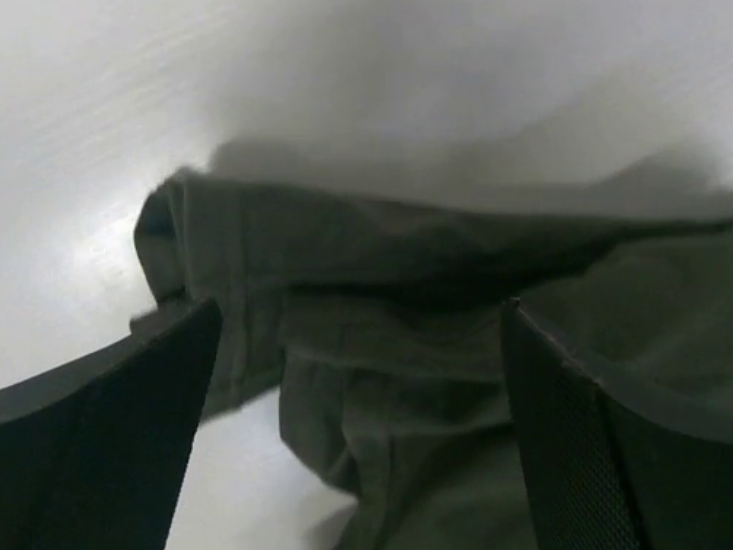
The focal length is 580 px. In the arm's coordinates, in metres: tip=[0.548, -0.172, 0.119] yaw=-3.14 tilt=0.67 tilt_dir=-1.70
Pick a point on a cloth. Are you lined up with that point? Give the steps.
Cloth: at (358, 302)
Going straight down, the gripper lands at: (343, 237)
Gap right in the picture ≈ 0.006 m
Gap up in the picture ≈ -0.028 m
Picture right, in the arm's axes = (cos(yaw), sin(yaw)) = (cos(-3.14), sin(-3.14)) = (-1.000, -0.002)
Picture up, in the arm's axes = (-sin(yaw), cos(yaw)) = (0.002, -1.000)
Move = gap right * picture right + gap up * picture up = 0.006 * (-1.000, -0.002) + (-0.028) * (0.002, -1.000) = (-0.006, 0.028) m
Goal = tip + move = (0.548, -0.172) + (-0.006, 0.028) = (0.542, -0.144) m
Distance to move = sqrt((-0.006)^2 + 0.028^2) = 0.029 m
Lined up (within 0.02 m)? 0.029 >= 0.02, so no
